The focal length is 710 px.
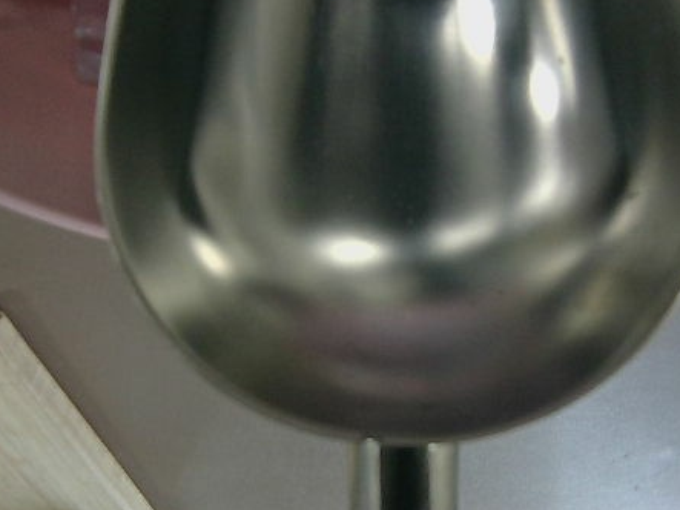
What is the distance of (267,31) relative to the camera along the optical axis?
13.1cm

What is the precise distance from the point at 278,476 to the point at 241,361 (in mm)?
273

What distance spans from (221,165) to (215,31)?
23 millimetres

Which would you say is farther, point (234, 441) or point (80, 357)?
point (234, 441)

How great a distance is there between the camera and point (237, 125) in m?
0.133

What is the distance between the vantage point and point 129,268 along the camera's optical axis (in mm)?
133

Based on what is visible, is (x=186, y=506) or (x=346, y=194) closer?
(x=346, y=194)

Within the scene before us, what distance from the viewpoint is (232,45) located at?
129 mm

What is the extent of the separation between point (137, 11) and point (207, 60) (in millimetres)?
15

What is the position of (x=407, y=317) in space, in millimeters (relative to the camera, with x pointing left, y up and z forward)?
(-13, -12, 137)

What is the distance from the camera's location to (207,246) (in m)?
0.130

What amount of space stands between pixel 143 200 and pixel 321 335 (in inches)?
1.64

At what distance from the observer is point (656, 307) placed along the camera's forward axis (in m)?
0.142

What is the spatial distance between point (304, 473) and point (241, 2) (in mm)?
302

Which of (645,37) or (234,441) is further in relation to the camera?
(234,441)

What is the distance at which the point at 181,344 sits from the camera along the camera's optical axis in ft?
0.407

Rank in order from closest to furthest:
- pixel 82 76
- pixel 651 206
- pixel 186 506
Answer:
pixel 651 206
pixel 82 76
pixel 186 506

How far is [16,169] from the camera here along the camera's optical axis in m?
0.149

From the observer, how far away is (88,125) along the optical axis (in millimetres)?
160

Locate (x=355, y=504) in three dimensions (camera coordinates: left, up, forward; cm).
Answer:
(-0.2, -3.7, 10.3)

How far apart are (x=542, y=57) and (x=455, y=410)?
6.4 centimetres

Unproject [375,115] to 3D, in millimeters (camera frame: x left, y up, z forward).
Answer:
(-6, 25, 131)

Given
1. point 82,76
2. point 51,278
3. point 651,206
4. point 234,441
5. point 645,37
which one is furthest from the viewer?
point 234,441
